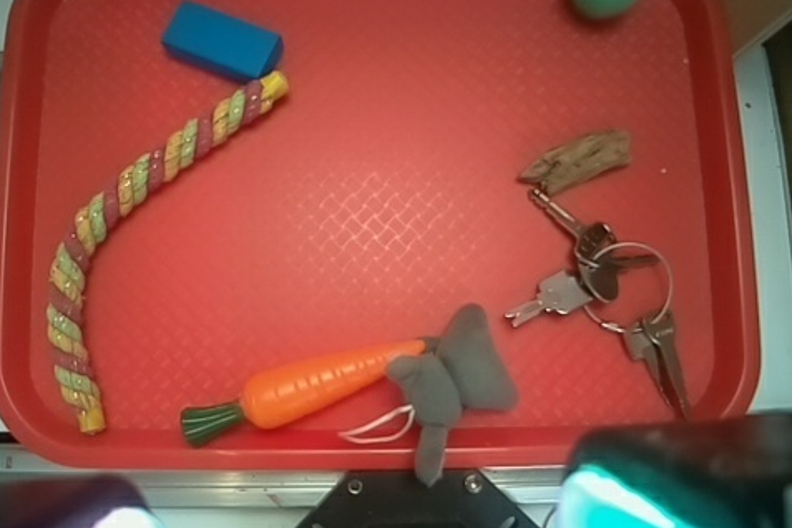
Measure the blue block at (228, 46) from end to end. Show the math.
Physical span ≈ 6.8 cm
Opposite edges: (169, 24), (276, 65)
Apparent span = √((276 − 169)² + (65 − 24)²) = 115 px
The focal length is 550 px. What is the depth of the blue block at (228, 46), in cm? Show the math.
Distance = focal length × physical span ÷ apparent span = 550 × 6.8 ÷ 115 = 32.5 cm
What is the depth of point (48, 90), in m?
0.32
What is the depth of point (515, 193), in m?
0.32
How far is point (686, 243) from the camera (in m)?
0.32
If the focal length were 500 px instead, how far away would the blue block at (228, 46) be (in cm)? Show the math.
Distance = focal length × physical span ÷ apparent span = 500 × 6.8 ÷ 115 = 29.6 cm
